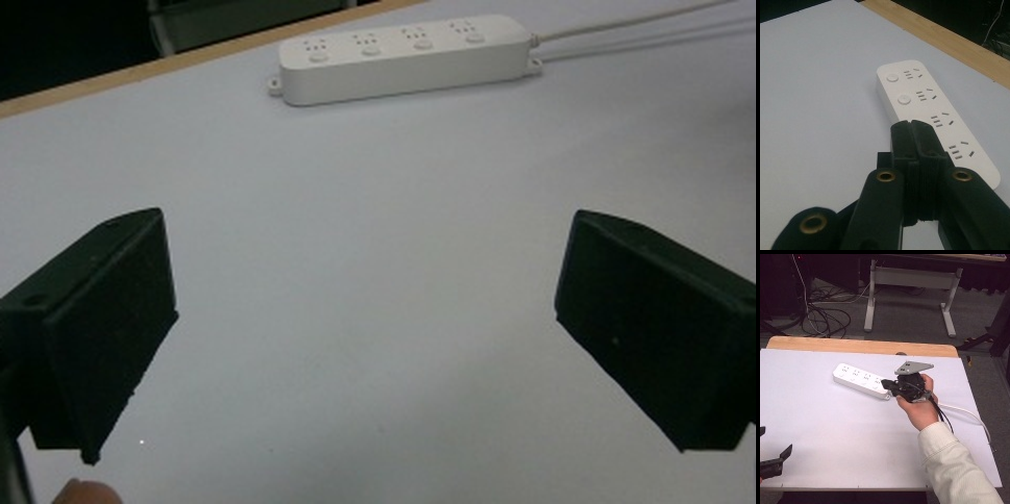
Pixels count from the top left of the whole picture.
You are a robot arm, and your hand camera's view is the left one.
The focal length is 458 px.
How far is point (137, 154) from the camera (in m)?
0.340
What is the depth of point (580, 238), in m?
0.090
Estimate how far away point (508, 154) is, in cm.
30.2
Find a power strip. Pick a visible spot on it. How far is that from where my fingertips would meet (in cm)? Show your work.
Where the fingertips would meet: at (372, 260), depth ≈ 11.2 cm
Power strip: at (401, 57), depth ≈ 35.3 cm
Ahead = object depth - fingertip depth = 35.3 - 11.2 = 24.1 cm
Right of the fingertips ≈ 4.4 cm
Down from the fingertips ≈ -15.3 cm
Distance = sqrt(ahead^2 + right^2 + down^2) = sqrt(24.1^2 + 4.4^2 + (-15.3)^2) = 28.9 cm
